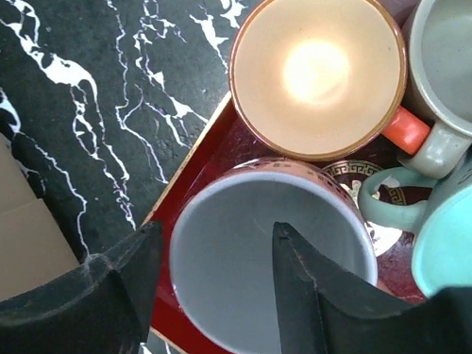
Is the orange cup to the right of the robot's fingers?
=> yep
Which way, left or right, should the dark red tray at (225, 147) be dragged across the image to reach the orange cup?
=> right
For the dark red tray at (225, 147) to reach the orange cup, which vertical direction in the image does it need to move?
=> up
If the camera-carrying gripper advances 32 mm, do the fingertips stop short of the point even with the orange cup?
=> yep
